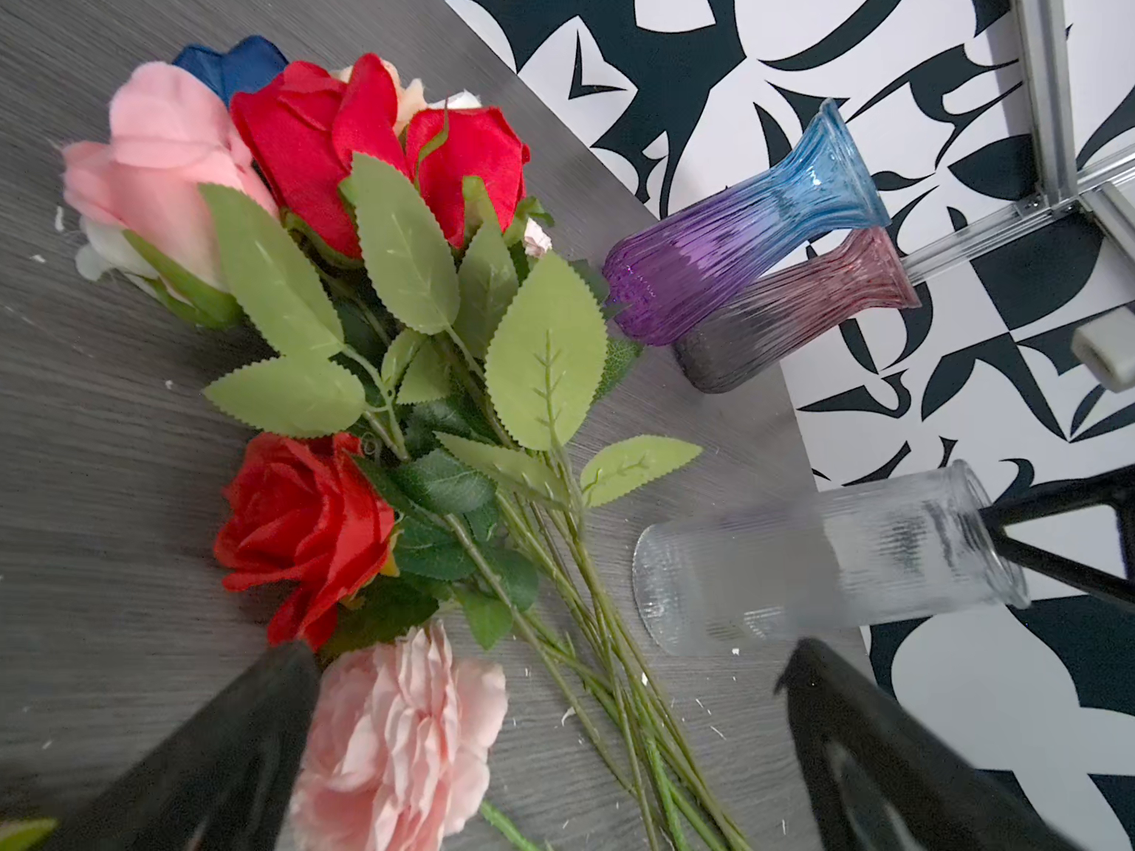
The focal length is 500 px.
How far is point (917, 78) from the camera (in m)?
0.585
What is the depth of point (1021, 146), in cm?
66.2
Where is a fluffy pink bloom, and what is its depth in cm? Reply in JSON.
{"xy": [410, 714], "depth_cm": 15.9}
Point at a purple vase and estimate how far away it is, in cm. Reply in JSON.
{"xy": [676, 271], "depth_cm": 43.8}
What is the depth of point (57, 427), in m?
0.162
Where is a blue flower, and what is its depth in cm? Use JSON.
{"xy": [238, 71], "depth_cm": 15.6}
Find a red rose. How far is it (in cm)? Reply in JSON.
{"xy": [306, 529], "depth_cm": 15.9}
